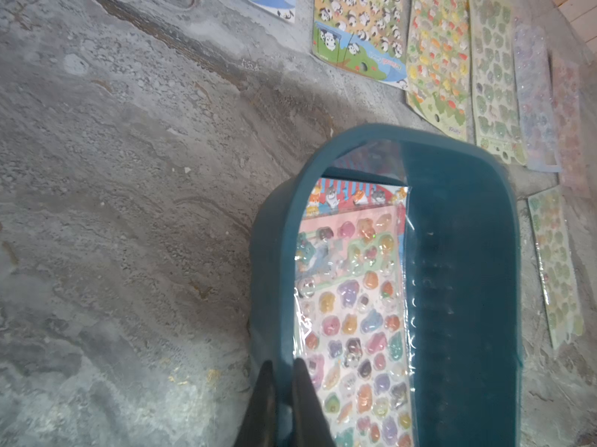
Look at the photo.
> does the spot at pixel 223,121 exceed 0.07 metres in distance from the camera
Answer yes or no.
yes
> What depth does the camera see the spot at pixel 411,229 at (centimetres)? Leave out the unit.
18.9
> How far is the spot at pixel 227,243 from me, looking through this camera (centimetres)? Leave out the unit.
15.0
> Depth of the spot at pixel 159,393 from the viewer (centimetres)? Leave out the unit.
12.7
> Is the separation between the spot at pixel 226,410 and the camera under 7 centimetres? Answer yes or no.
no
